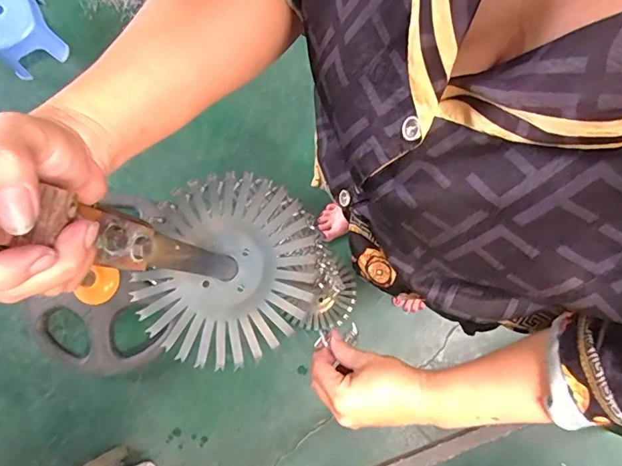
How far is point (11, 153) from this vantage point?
0.585 feet

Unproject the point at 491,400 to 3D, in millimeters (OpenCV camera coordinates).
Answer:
(144, 134, 368)

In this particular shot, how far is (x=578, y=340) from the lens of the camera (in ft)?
1.08

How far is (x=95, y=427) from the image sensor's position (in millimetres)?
1245

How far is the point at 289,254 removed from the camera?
1.646 feet

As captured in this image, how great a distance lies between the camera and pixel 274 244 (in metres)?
0.51

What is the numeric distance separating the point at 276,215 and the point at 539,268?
31.4 cm

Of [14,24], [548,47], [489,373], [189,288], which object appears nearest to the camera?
[548,47]

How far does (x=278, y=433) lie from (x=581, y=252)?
114.4 cm

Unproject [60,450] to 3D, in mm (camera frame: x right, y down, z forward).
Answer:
(-659, 574, 1229)

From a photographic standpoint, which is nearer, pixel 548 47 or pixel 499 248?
pixel 548 47

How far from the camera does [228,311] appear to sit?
49.9 cm

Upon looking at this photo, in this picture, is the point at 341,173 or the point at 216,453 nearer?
the point at 341,173

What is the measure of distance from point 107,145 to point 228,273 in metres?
0.26

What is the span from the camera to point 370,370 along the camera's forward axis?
1.364ft

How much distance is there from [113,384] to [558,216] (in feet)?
4.24

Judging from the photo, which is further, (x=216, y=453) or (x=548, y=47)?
(x=216, y=453)

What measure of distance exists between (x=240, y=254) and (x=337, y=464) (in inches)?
34.44

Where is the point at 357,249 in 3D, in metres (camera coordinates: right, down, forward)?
(0.048, 0.017, 0.479)

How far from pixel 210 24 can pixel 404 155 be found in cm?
14.4

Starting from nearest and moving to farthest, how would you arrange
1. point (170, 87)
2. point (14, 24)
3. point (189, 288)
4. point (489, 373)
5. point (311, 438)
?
point (170, 87)
point (489, 373)
point (189, 288)
point (311, 438)
point (14, 24)

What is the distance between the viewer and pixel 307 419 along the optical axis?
122.8cm

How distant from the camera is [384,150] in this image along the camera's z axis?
0.864 feet
